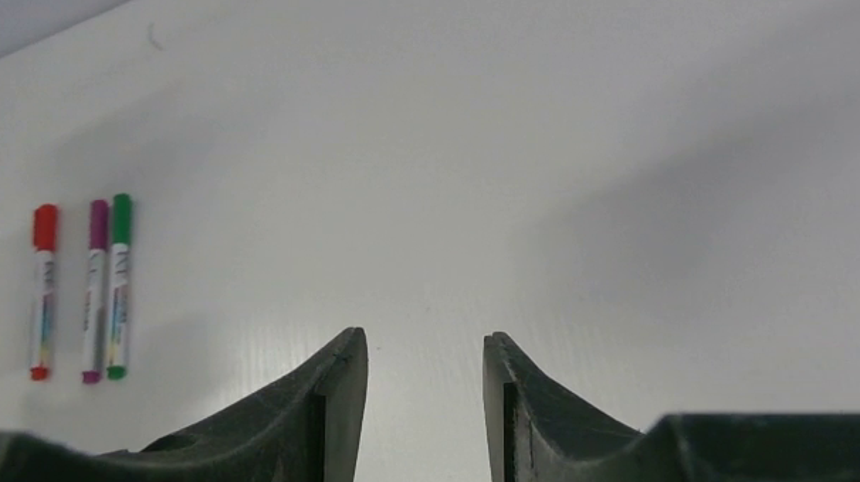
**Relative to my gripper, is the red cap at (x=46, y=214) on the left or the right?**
left

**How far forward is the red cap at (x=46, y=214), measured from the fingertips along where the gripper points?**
231 millimeters

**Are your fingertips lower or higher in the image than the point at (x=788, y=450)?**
higher

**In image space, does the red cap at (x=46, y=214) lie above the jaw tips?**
yes

